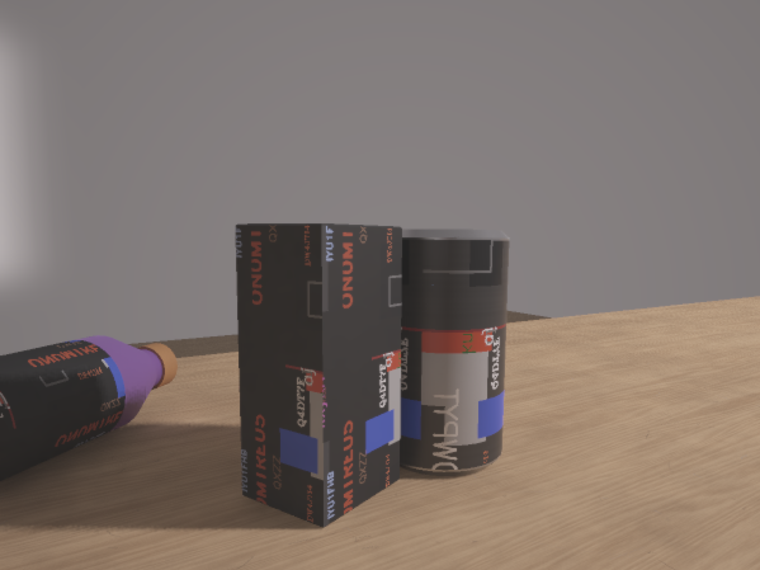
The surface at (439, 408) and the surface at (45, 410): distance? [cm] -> 18.7
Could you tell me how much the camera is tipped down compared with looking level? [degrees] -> 5
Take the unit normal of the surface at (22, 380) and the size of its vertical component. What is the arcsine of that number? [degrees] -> 46
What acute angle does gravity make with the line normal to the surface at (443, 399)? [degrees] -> 90
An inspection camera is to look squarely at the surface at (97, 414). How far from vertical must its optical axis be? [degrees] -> 77
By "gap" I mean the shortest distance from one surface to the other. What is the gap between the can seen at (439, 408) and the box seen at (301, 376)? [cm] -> 0.8
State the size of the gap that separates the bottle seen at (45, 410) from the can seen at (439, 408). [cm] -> 14.4
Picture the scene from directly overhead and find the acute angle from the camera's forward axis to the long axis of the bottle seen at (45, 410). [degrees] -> 16
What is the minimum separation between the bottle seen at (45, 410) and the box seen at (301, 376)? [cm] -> 9.7
